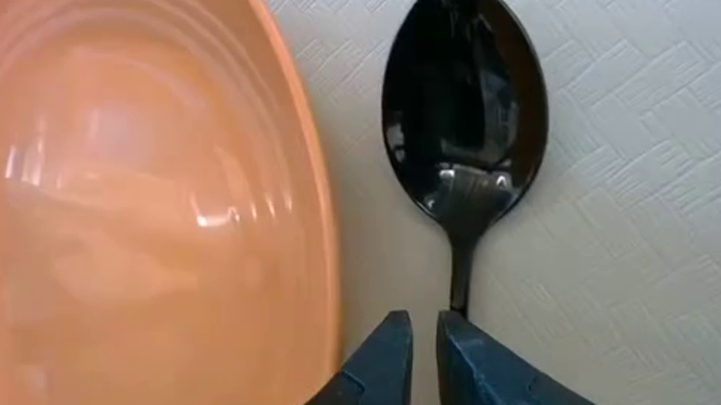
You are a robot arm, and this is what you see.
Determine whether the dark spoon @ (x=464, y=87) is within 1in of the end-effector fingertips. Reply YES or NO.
NO.

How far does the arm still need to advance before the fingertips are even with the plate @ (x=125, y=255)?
Along the gripper's pointing direction, the plate @ (x=125, y=255) lies ahead of the fingertips by 2in.

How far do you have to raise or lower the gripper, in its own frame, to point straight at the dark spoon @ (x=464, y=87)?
The TCP, moving up or down in the gripper frame to center on the dark spoon @ (x=464, y=87), needs to go 2in up.

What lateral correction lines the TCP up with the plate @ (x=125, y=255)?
The lateral shift required before the jaws line up with the plate @ (x=125, y=255) is 4in left.

